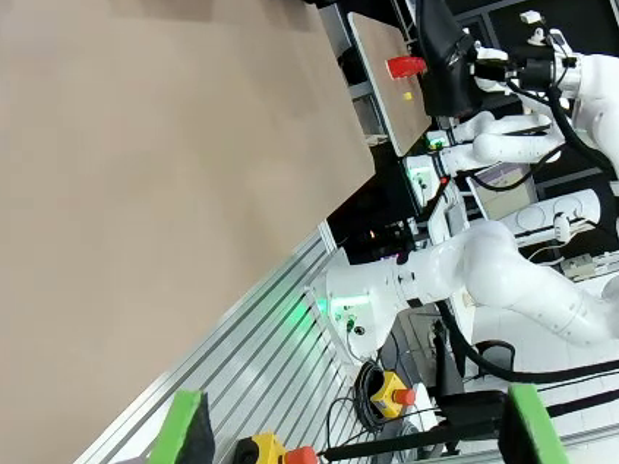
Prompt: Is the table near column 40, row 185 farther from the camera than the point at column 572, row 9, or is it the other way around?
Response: point at column 572, row 9

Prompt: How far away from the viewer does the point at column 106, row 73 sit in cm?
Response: 46.1

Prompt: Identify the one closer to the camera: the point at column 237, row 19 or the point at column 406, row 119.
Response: point at column 237, row 19

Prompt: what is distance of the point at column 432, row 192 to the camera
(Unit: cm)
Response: 211.8

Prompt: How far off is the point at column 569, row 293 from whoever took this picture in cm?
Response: 87.9

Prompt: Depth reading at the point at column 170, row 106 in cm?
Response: 54.5

